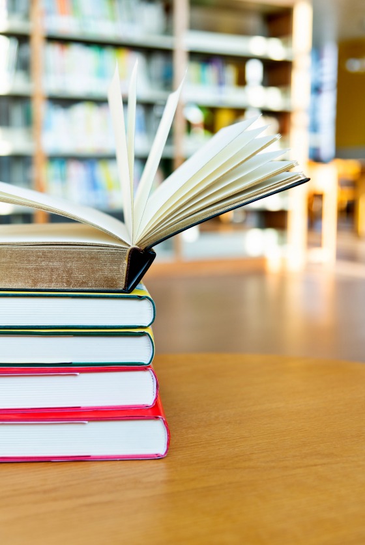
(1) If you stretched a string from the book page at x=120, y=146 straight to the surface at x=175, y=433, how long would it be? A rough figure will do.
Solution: 230 millimeters
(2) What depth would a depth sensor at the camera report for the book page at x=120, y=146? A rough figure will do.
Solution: 730 millimeters
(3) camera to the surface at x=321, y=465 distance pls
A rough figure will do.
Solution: 671 millimeters
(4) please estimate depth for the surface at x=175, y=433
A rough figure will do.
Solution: 726 millimeters
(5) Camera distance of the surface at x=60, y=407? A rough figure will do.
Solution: 683 millimeters
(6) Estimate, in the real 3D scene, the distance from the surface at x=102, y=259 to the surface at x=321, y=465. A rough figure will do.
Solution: 218 millimeters
